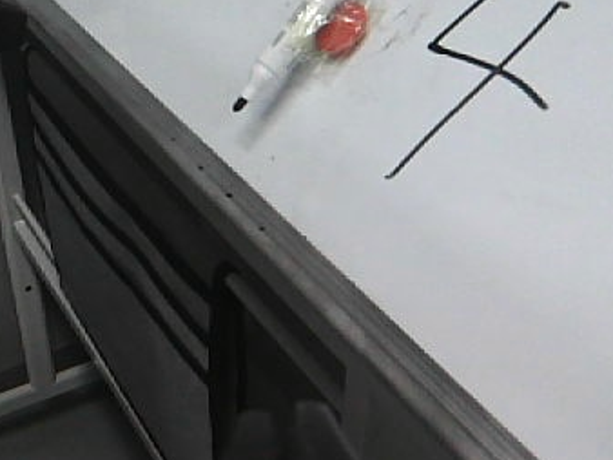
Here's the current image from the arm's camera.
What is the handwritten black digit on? The digit is on the white surface.
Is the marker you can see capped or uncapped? It is uncapped, with its black tip showing.
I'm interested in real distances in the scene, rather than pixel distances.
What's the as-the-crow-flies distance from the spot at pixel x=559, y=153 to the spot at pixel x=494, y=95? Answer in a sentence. The distance of the spot at pixel x=559, y=153 from the spot at pixel x=494, y=95 is about 43mm.
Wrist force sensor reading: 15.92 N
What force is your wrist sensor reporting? 15.92 N
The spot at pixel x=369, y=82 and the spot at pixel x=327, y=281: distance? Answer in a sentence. The direct distance between the spot at pixel x=369, y=82 and the spot at pixel x=327, y=281 works out to 98mm.
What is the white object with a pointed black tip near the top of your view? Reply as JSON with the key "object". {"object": "marker pen"}
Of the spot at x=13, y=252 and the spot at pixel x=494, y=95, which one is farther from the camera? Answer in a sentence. Seen from the camera, of the spot at pixel x=494, y=95 and the spot at x=13, y=252 the further one is the spot at x=13, y=252.
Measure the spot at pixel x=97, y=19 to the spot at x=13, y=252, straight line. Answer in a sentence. The real-world distance between the spot at pixel x=97, y=19 and the spot at x=13, y=252 is approximately 745mm.
